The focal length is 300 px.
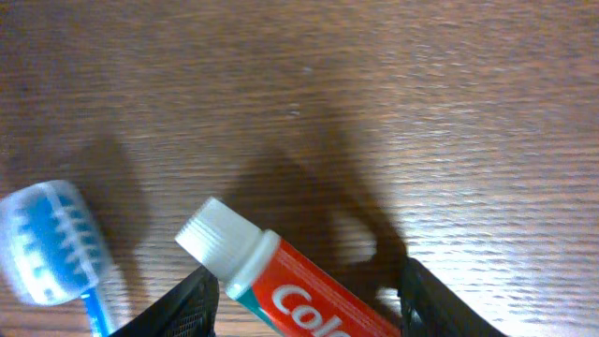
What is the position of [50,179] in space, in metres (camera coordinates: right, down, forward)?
(-0.084, 0.004, 0.103)

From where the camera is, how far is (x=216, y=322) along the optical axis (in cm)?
10.7

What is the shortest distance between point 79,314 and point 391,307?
0.370 feet

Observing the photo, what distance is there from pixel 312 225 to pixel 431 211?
0.123ft

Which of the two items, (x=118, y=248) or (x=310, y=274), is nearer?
(x=310, y=274)

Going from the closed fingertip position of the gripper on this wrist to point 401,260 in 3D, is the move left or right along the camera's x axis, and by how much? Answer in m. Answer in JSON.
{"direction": "right", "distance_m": 0.034}

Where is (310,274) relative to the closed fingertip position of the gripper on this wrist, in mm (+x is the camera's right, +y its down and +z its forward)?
(4, -7, -15)

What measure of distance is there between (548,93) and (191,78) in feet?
0.344

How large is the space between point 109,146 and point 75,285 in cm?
4.4

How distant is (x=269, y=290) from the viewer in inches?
3.01

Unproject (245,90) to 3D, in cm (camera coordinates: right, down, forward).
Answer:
(-1.6, -2.4, 9.3)

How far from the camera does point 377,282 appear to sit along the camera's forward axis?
9.9cm

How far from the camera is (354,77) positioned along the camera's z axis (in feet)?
0.293

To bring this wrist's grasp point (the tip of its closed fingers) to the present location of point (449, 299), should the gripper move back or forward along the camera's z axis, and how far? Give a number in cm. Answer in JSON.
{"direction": "back", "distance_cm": 2.7}

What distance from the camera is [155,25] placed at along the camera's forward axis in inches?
3.61

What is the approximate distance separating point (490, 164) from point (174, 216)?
0.101 metres

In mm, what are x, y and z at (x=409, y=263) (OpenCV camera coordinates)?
(33, 28, 89)

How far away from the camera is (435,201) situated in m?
0.093

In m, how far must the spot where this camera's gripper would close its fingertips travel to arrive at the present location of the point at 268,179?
0.032

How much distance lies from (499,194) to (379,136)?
4.1cm

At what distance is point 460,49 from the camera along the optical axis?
3.37 inches

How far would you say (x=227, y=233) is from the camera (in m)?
0.080

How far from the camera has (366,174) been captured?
9.4 cm
